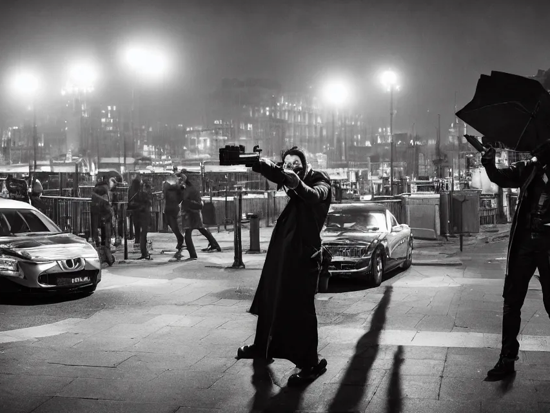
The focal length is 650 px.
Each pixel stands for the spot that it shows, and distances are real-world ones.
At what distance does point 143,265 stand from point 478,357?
898 cm

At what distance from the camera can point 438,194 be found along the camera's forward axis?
69.4 ft

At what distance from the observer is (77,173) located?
2234cm

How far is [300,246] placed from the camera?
5.55 meters

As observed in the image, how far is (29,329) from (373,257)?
5646 mm

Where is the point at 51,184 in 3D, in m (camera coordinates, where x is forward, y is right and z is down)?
(34.10, -11.76, -1.17)

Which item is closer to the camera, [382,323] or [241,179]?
[382,323]

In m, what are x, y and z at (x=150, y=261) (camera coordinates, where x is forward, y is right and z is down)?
(14.55, -2.78, 1.22)

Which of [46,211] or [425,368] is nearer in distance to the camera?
[425,368]

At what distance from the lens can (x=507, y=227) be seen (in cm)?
2521

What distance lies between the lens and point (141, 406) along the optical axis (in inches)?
190

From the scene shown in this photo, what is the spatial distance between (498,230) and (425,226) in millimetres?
4396

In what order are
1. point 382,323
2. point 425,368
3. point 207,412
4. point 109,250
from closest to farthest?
1. point 207,412
2. point 425,368
3. point 382,323
4. point 109,250

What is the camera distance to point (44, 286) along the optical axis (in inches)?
363

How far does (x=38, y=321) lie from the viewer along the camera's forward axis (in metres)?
8.18

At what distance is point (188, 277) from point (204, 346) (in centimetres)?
542

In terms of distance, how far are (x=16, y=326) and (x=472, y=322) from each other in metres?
5.51

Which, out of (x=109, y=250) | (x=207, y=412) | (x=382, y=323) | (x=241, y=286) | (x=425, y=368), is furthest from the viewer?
(x=109, y=250)

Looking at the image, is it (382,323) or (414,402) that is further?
(382,323)

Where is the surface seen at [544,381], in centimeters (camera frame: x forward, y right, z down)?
(529, 216, 140)

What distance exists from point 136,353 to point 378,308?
3773 millimetres

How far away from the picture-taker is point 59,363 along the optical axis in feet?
20.0

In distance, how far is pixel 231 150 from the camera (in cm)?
535
